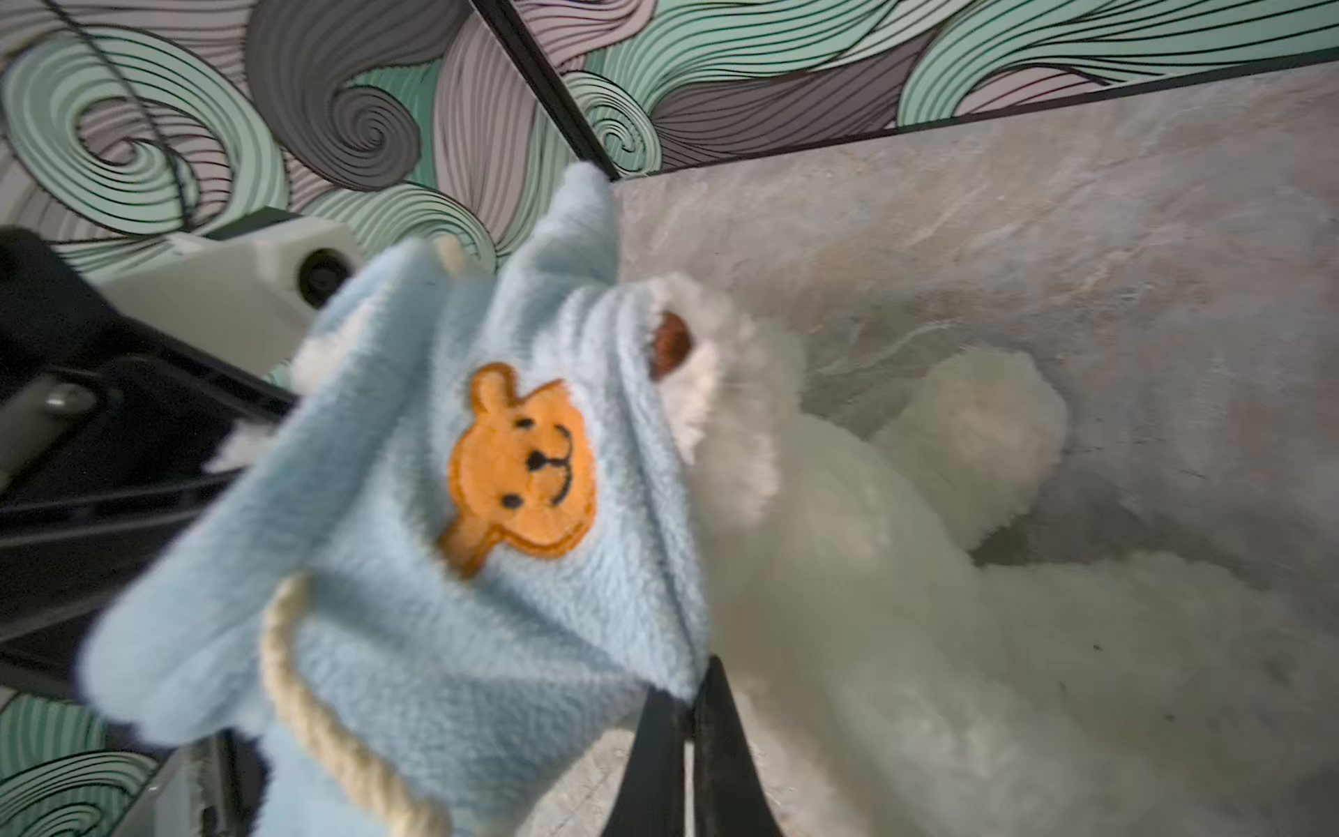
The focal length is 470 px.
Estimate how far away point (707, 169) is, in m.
0.586
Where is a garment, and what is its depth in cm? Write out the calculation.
Location: (476, 675)
Edge pixels: (301, 403), (677, 696)
Span in the image = sqrt((677 - 301)^2 + (696 - 403)^2) = 477 px
True span ≈ 8.1 cm
Depth = focal length * true span / span in the image = 470 * 8.1 / 477 = 8.0 cm
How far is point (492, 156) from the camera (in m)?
0.642
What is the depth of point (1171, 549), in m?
0.200
